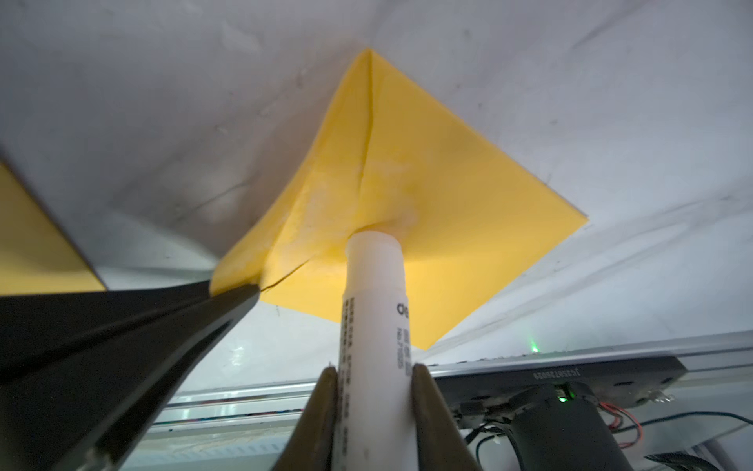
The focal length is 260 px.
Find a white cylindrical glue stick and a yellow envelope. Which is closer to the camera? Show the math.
White cylindrical glue stick: at (375, 427), depth ~ 6.9 cm
Yellow envelope: at (398, 172), depth ~ 9.5 cm
Compare the depths: 6.9 < 9.5
Answer: white cylindrical glue stick
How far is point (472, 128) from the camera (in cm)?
8.7
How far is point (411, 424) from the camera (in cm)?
7.2
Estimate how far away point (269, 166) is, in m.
0.091
